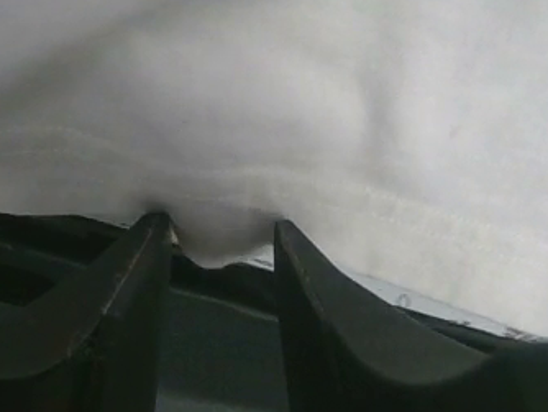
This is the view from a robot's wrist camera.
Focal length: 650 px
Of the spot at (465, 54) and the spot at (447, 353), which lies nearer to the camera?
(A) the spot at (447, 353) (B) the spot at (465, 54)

A

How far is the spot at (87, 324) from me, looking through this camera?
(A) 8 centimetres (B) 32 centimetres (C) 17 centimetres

A

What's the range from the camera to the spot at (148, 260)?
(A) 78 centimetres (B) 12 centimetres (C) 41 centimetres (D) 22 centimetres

B

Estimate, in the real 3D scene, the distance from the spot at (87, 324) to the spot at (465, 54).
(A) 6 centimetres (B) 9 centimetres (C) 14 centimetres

B

